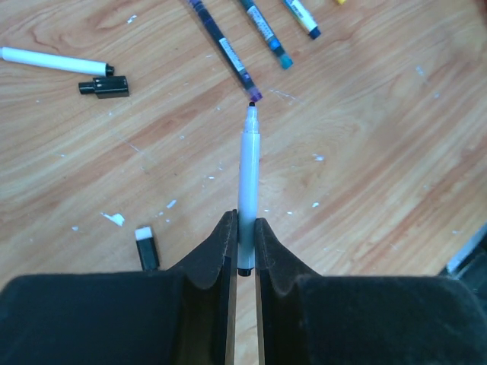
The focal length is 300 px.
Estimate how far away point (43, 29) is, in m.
0.219
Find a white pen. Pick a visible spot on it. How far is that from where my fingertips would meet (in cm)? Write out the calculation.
Where the fingertips would meet: at (246, 222), depth: about 14.9 cm
White pen: at (251, 137), depth: about 13.7 cm
Forward = object depth - fingertip depth = 13.7 - 14.9 = -1.2 cm
Right of the fingertips: about 0.2 cm
Down from the fingertips: about -4.1 cm
Total distance = sqrt(forward^2 + right^2 + down^2) = sqrt((-1.2)^2 + 0.2^2 + (-4.1)^2) = 4.3 cm
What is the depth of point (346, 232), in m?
0.274
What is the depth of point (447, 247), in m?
0.304
